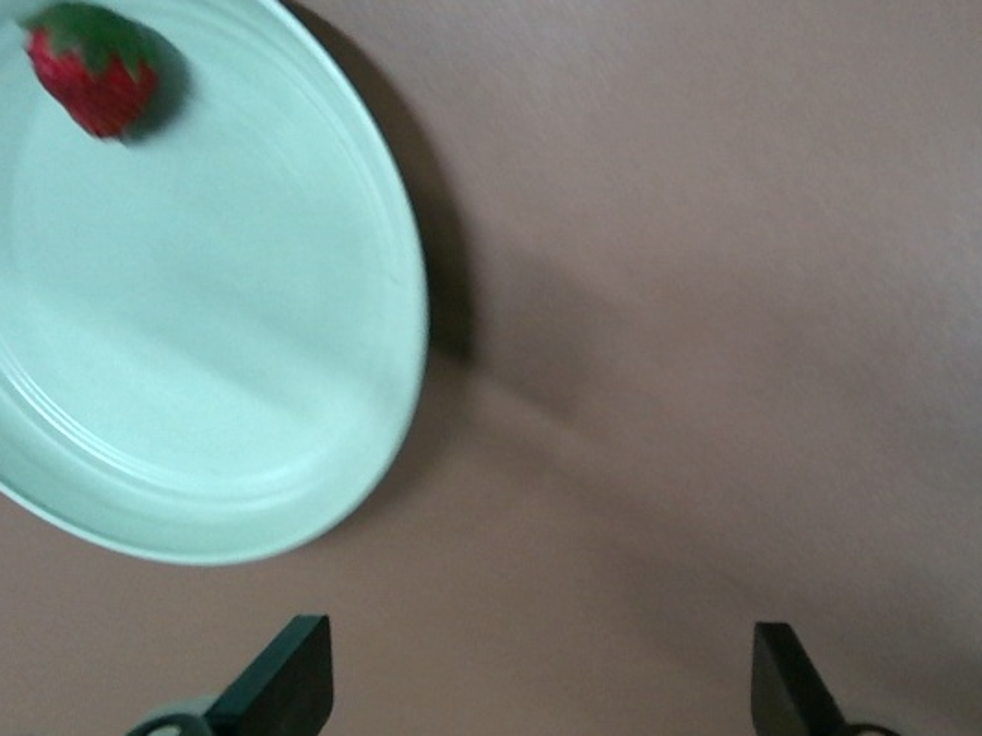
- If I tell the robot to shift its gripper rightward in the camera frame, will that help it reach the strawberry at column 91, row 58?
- No
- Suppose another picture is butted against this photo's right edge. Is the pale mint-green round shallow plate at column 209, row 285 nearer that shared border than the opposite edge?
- No
